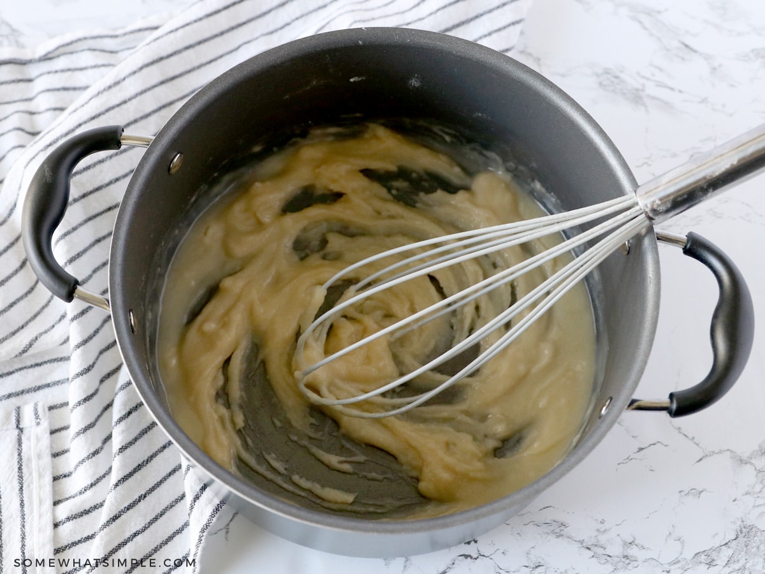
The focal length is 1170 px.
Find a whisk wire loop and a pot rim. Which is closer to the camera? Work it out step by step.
Whisk wire loop: at (503, 318), depth ≈ 53.2 cm
Pot rim: at (246, 486), depth ≈ 47.1 cm
Compare the depths: 47.1 < 53.2
Answer: pot rim
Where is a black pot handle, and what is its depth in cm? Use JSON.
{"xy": [720, 330], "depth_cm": 49.6}
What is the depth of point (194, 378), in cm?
57.1
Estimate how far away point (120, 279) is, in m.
0.507
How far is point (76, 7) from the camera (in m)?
0.664
